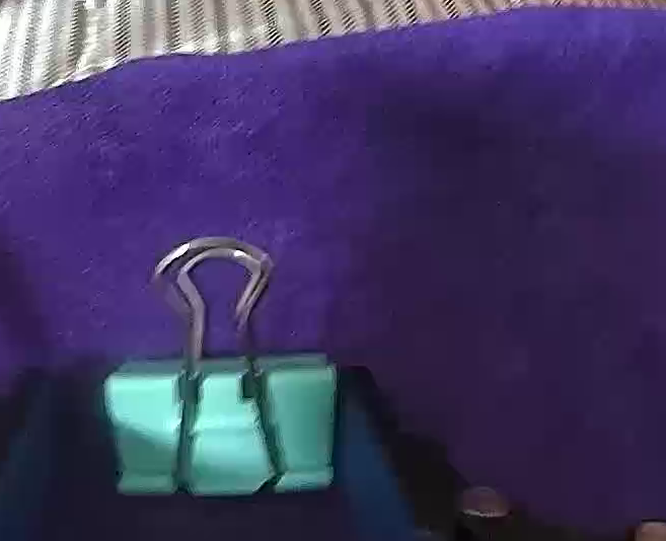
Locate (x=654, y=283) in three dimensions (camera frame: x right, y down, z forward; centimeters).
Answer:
(8.7, 0.5, 15.1)

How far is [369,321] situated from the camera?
0.450 ft

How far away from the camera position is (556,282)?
0.147 meters

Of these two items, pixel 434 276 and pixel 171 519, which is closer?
pixel 171 519

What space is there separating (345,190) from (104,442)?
0.077 m

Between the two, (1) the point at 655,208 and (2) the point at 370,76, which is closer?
(2) the point at 370,76

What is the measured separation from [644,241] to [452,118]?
0.211 feet

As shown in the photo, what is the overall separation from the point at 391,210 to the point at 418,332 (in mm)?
30

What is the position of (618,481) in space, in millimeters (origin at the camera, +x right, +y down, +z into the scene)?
(68, 48, 128)

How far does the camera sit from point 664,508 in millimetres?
126

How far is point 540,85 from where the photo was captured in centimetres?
15.0

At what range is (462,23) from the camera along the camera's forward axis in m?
0.139

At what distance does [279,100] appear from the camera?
0.427 ft

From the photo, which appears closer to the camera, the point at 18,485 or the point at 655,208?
the point at 18,485

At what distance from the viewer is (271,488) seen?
117 mm

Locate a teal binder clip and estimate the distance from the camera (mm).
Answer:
(220,434), 110 mm

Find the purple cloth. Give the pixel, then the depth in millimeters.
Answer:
(509, 231), 151 millimeters

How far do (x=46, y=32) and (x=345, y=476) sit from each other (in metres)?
0.163

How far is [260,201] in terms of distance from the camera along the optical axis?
0.455 feet
